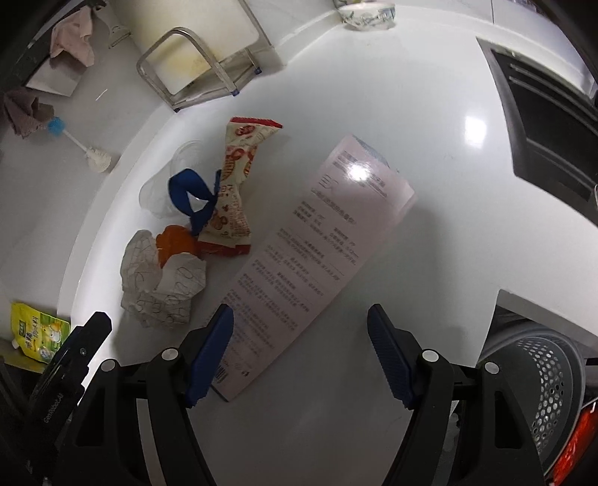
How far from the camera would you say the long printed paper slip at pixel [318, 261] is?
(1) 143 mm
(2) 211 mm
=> (1)
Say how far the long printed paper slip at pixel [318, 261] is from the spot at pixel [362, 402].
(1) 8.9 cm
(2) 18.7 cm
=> (1)
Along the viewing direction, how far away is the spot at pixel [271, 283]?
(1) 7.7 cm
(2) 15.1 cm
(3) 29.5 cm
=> (2)
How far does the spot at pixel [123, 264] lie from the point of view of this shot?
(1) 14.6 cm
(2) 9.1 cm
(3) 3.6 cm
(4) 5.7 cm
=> (1)
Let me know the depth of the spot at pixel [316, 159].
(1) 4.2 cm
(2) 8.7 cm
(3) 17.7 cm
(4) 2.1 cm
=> (3)
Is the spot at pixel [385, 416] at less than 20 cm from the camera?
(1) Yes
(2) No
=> (1)
